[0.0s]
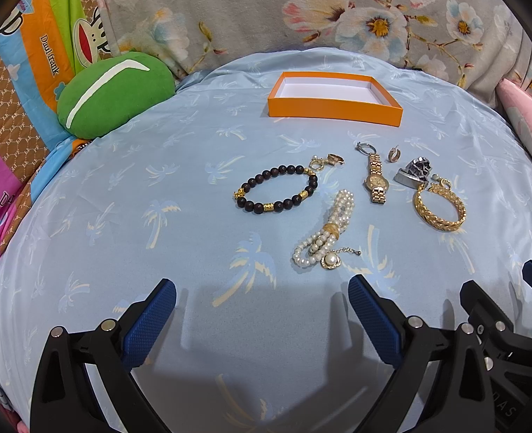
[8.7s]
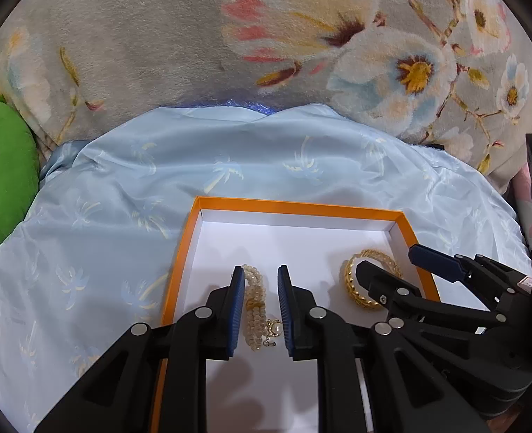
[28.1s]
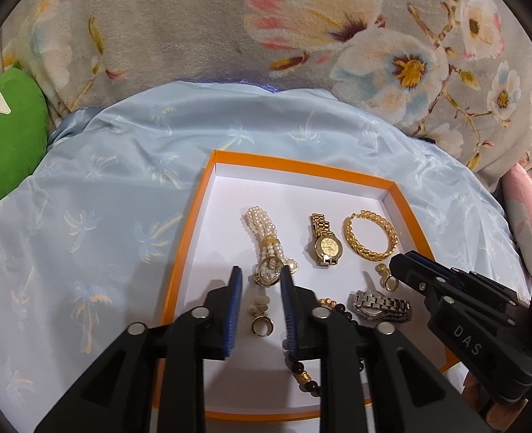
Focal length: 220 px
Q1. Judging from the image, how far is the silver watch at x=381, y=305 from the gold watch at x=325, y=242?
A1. About 6.7 cm.

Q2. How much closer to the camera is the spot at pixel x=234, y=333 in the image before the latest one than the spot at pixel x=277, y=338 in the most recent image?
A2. 4.9 cm.

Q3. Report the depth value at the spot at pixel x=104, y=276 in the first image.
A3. About 14.2 cm.

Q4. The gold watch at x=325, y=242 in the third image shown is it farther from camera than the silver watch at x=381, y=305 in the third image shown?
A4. Yes.

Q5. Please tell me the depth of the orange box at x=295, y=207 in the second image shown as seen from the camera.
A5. About 18.7 cm.

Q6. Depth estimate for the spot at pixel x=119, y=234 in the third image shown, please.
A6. About 14.7 cm.

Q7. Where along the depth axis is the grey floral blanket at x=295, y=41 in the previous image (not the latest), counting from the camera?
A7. About 18.3 cm.

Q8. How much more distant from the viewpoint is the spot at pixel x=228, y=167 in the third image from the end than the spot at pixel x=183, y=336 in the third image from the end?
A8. About 11.2 cm.

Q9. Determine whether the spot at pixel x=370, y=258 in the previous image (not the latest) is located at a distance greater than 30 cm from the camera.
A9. No.

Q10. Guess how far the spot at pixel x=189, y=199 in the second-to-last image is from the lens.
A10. About 20.2 cm.

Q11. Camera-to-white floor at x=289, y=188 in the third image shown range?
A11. About 21.8 cm.

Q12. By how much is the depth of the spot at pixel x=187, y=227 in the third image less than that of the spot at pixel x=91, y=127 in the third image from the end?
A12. 23.2 cm.

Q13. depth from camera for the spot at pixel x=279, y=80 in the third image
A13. About 26.7 cm.

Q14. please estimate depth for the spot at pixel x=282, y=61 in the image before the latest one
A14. About 20.7 cm.

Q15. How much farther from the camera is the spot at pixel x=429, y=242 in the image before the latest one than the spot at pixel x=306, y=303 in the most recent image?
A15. 11.6 cm.

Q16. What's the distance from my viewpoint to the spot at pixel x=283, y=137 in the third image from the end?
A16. About 25.4 cm.

